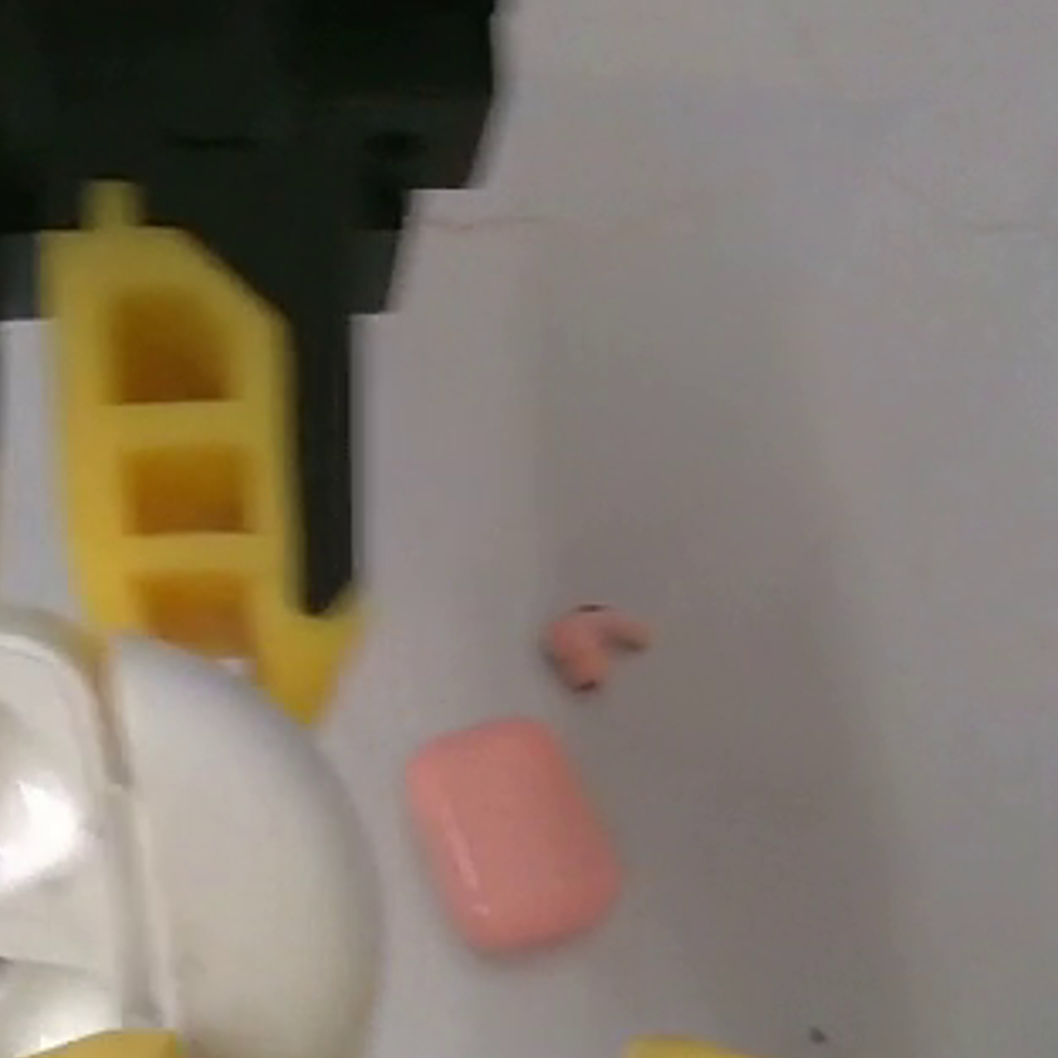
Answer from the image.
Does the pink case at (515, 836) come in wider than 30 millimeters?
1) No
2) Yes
2)
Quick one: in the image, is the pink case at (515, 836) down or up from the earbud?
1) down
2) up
1)
